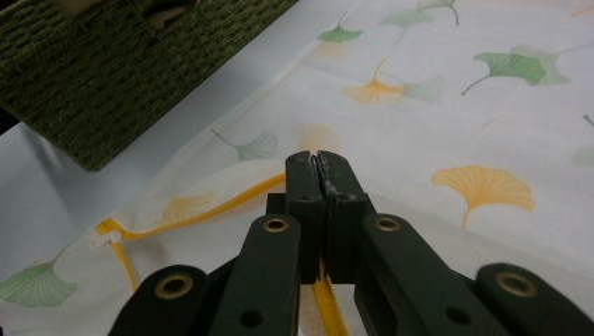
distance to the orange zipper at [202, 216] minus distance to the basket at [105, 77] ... -5.8 cm
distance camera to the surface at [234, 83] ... 35.1 cm
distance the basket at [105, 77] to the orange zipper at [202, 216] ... 18.0 cm
